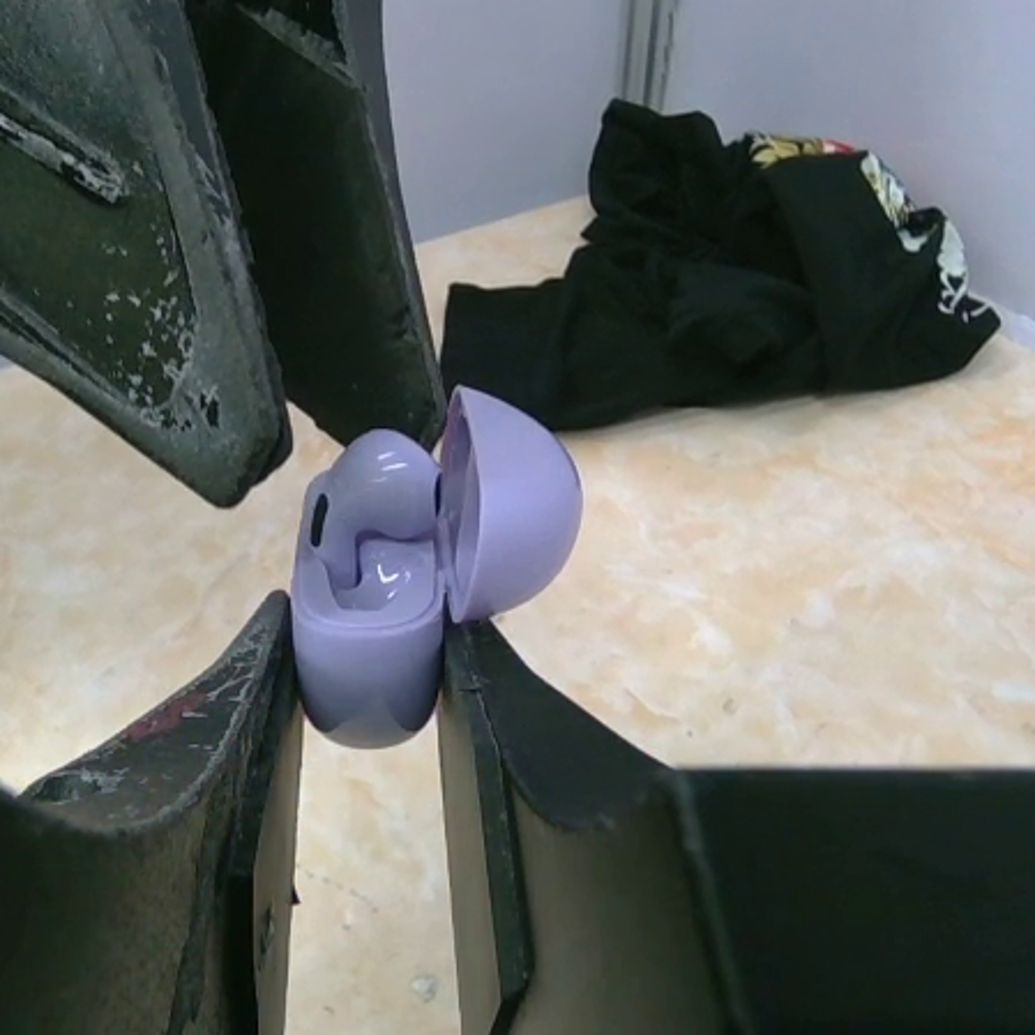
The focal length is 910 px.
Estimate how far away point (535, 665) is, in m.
0.420
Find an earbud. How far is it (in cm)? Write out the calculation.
Position in the image: (376, 494)
Opposite edges: (310, 541), (435, 462)
Apparent size = sqrt((435 - 310)^2 + (541 - 462)^2) = 148 px
True size ≈ 2.1 cm
Depth = focal length * true size / apparent size = 910 * 2.1 / 148 = 12.9 cm
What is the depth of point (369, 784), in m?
0.378
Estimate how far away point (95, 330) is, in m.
0.105
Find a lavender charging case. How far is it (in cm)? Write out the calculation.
Position in the image: (501, 522)
Opposite edges: (300, 679), (532, 419)
Apparent size = sqrt((532 - 300)^2 + (679 - 419)^2) = 348 px
True size ≈ 4.6 cm
Depth = focal length * true size / apparent size = 910 * 4.6 / 348 = 12.0 cm
